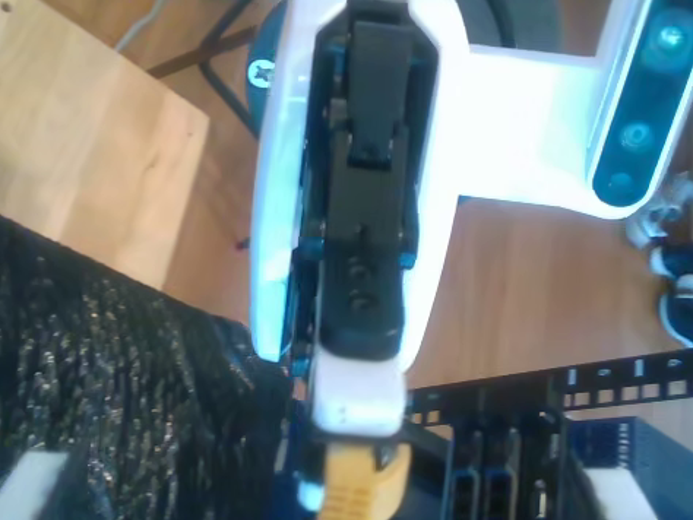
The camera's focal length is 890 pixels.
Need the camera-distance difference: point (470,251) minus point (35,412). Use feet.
Relative to the camera, point (470,251) is deeper than point (35,412) by 6.9 feet.
